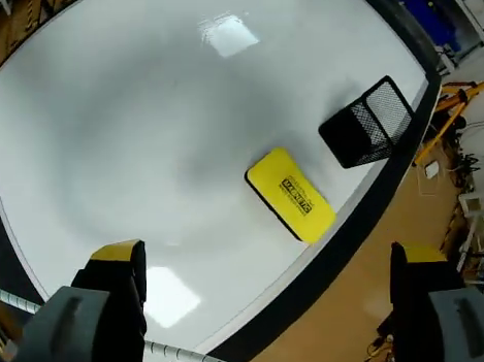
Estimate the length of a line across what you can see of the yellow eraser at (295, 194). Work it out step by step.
True span: about 5.2 cm
Opposite edges: (274, 212), (310, 182)
Span in pixels = sqrt((310 - 274)^2 + (212 - 182)^2) = 47 px
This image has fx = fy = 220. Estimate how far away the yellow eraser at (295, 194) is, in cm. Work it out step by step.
Depth = focal length * true span / span in pixels = 220 * 5.2 / 47 = 24.3 cm
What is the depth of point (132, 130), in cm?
21.4
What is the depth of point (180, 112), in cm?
23.7
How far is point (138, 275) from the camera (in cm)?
6.6
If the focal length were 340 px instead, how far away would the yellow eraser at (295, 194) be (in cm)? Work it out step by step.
Depth = focal length * true span / span in pixels = 340 * 5.2 / 47 = 37.6 cm
